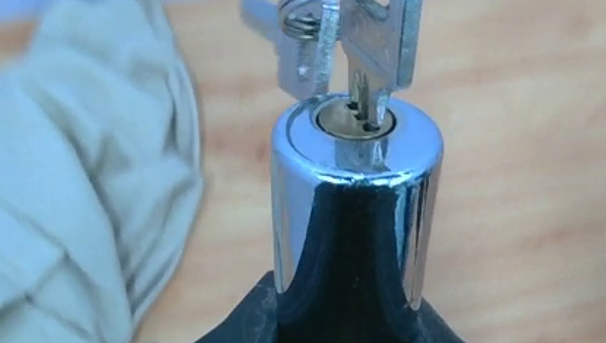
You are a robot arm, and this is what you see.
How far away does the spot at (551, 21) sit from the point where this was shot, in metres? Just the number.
0.531
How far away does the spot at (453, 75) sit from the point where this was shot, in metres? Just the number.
0.508
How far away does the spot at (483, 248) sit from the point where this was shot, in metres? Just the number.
0.446
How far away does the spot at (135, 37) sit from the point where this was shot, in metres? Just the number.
0.474
